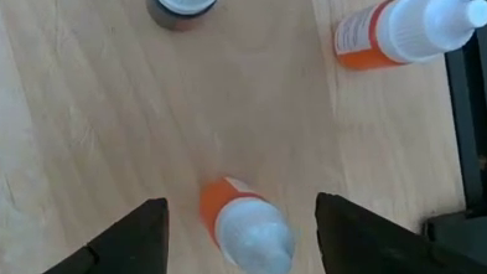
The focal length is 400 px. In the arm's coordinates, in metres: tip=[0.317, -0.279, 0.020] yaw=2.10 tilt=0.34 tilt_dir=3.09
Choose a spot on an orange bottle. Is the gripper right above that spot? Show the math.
Orange bottle: pixel (245, 231)
Where the gripper would land: (239, 205)
Error right in the image ≈ -0.003 m
Error up in the image ≈ -0.003 m
Image right, in the arm's axes = (cos(yaw), sin(yaw)) = (cos(2.10), sin(2.10)) = (-0.505, 0.863)
Image up, in the arm's axes = (-sin(yaw), cos(yaw)) = (-0.863, -0.505)
Move = error right × image right + error up × image up = -0.003 × (-0.505, 0.863) + (-0.003) × (-0.863, -0.505) = (0.004, -0.001) m
Goal = tip + move = (0.317, -0.279) + (0.004, -0.001) = (0.321, -0.280) m
Distance to move = √(0.004² + (-0.001)²) = 0.004 m
Lined up (within 0.02 m)? 0.004 < 0.02, so yes
